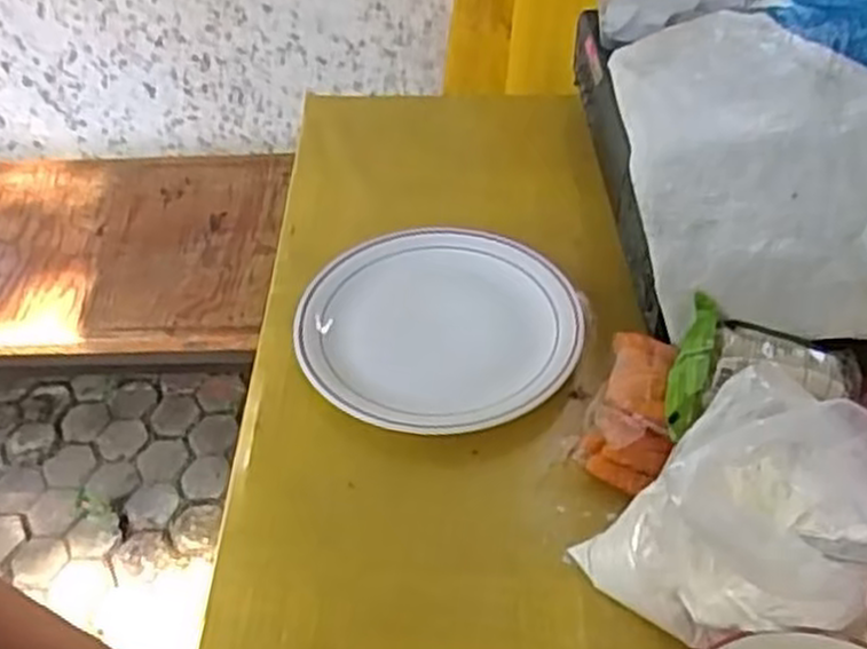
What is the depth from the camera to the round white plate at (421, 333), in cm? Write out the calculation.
Opposite edges: (292, 331), (586, 331)
Actual span across the view ≈ 23.4 cm
Apparent span = 586 - 292 = 294 px
Focal length ≈ 900 px
Distance = focal length · actual span / apparent span = 900 · 23.4 / 294 = 71.6 cm
